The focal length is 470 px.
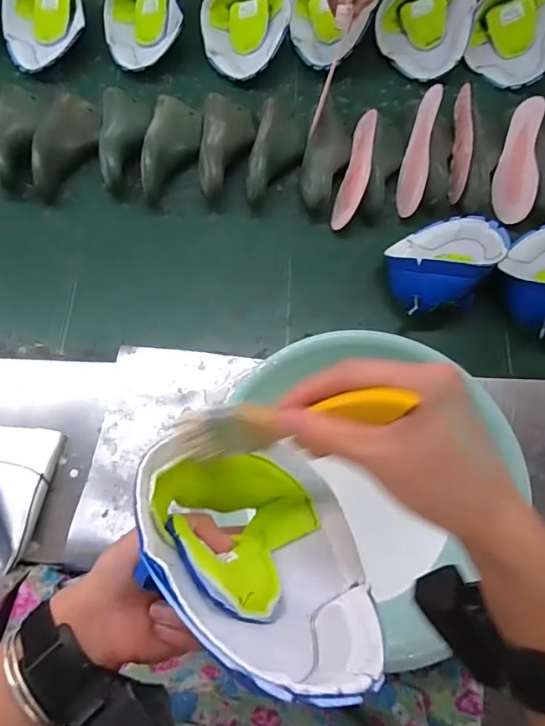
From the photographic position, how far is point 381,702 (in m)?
0.41

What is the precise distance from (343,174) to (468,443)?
597 mm

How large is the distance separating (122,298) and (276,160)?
32.0cm

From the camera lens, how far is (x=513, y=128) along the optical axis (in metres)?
0.73

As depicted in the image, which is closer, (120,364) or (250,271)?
(120,364)

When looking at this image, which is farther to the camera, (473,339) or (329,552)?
(473,339)

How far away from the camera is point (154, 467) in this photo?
0.28 m

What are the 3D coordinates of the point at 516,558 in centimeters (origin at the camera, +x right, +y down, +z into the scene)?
(11.4, 9.1, 22.1)

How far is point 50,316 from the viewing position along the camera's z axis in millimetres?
658

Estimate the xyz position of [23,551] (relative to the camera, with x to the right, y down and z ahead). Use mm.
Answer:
(-272, 205, 515)

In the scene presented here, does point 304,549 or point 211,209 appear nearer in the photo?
point 304,549

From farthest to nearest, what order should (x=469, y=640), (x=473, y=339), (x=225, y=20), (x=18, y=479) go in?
(x=225, y=20), (x=473, y=339), (x=18, y=479), (x=469, y=640)

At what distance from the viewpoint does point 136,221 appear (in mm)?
714

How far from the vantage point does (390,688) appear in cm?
42.1

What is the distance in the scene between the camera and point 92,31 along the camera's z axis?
821 millimetres

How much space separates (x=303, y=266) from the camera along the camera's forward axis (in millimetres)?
691

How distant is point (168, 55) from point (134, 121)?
0.18m

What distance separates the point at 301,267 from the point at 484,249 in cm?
26.5

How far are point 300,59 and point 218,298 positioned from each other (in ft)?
1.52

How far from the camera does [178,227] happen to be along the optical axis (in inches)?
28.16

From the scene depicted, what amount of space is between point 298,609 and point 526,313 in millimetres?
524

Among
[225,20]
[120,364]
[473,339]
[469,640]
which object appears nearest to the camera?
[469,640]

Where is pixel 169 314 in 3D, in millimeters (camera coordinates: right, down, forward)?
(-146, -68, 672)
